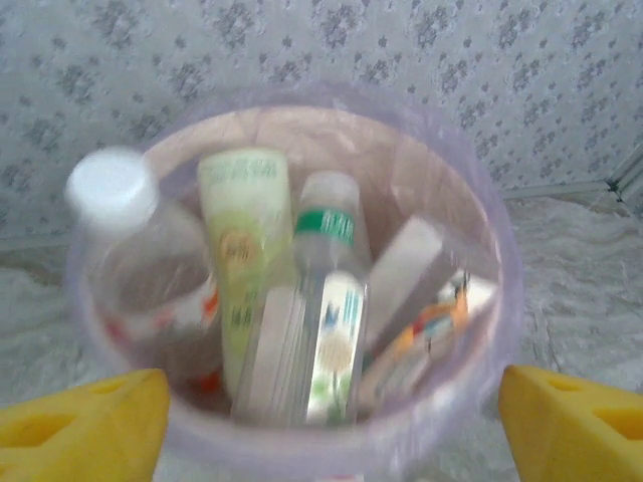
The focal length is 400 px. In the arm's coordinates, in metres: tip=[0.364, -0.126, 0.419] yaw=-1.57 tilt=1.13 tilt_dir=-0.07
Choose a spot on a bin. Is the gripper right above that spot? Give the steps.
Bin: at (491, 300)
Spot straight below the gripper: (301, 467)
Gap right in the image ≈ 0.108 m
Gap up in the image ≈ 0.088 m
Image right, in the arm's axes = (cos(yaw), sin(yaw)) = (cos(-1.57), sin(-1.57)) = (0.001, -1.000)
Image up, in the arm's axes = (-sin(yaw), cos(yaw)) = (1.000, 0.001)
Move = gap right · image right + gap up · image up = 0.108 · (0.001, -1.000) + 0.088 · (1.000, 0.001) = (0.088, -0.108) m
Goal = tip + move = (0.364, -0.126) + (0.088, -0.108) = (0.452, -0.234) m
Length of the move = √(0.088² + (-0.108)²) = 0.139 m
Lined up (within 0.02 m)? 0.139 ≥ 0.02, so no
